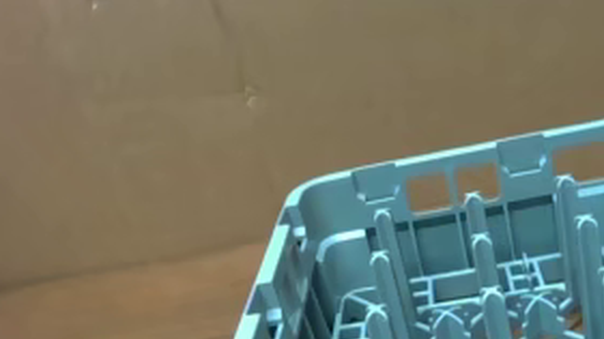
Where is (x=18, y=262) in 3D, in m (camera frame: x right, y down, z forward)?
(-0.277, 0.093, 0.705)

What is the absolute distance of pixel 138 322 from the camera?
566 millimetres

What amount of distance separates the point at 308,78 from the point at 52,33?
0.711 feet

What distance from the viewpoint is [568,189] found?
1.256 ft

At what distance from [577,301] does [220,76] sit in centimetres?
34.6

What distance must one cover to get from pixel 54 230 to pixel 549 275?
1.530ft

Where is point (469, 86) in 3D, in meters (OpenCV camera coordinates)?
(0.140, -0.068, 0.577)

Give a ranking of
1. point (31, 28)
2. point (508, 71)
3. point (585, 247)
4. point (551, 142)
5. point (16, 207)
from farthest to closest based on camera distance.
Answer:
point (16, 207) > point (31, 28) > point (508, 71) > point (551, 142) > point (585, 247)

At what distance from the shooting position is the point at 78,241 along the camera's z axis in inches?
27.01

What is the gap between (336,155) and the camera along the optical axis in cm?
61.5

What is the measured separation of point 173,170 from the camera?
0.643 meters

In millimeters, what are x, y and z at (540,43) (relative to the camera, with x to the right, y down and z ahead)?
(192, -100, 555)

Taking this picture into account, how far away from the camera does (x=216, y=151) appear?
0.631m

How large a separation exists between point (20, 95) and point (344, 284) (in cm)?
35.3

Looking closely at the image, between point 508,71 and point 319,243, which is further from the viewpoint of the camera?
point 508,71

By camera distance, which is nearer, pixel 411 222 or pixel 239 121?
pixel 411 222

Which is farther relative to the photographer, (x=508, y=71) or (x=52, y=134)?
(x=52, y=134)

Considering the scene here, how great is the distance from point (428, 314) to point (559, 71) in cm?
25.1

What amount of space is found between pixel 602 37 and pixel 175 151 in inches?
14.70

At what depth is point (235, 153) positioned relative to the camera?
62.8cm

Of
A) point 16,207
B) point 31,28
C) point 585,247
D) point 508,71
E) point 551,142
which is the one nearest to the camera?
point 585,247

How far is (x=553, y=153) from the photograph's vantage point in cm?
42.9

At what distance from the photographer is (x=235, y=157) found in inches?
24.80
